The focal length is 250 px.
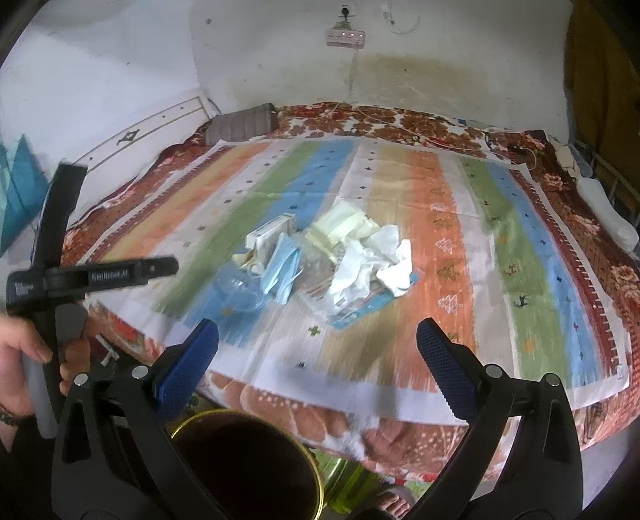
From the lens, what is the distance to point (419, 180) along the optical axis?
0.609 metres

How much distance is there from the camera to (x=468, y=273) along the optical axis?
14.60 inches

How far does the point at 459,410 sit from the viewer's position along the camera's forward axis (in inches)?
2.53

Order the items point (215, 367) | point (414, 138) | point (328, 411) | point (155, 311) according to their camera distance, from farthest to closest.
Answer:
1. point (414, 138)
2. point (155, 311)
3. point (215, 367)
4. point (328, 411)

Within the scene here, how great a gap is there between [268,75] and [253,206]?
0.988 meters

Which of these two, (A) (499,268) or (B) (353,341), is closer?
(B) (353,341)

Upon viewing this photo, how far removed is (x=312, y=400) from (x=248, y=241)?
24.4 centimetres

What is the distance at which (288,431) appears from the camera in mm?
262

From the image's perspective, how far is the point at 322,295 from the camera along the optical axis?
36.3 centimetres

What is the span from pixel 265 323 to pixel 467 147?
953 millimetres

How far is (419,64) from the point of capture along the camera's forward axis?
0.793 metres

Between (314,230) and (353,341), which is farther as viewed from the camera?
(314,230)

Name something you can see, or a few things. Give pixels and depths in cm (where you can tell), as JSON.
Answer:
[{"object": "mask", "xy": [282, 270], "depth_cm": 34.8}, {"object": "power strip", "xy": [345, 37]}]

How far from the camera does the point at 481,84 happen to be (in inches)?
28.49

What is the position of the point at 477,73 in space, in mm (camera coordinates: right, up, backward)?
(719, 804, -697)

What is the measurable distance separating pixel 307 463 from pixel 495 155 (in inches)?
43.39

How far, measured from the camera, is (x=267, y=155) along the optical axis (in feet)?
2.727

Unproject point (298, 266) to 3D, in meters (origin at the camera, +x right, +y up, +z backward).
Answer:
(-0.027, -0.019, -0.348)
